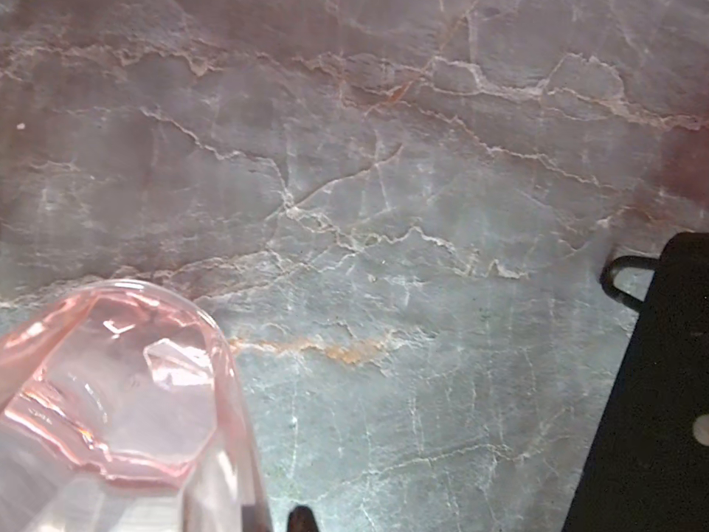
Input: Please determine how far apart pixel [455, 522] and pixel [328, 399] are. Use m.
Output: about 0.071 meters
Input: Measure how far pixel [233, 347] and pixel [337, 151] are from each other. Use m.
Output: about 0.074 meters
Input: Depth order question: does pixel [182, 244] come after pixel [455, 522] going away from the camera? Write 1 for yes and 0 for no.
Output: 0
Input: What's the camera's distance to pixel [233, 347] in m?
Output: about 0.172 meters
Input: Compute the depth of pixel [328, 399] in camera coordinates. Use m.
Output: about 0.185 meters
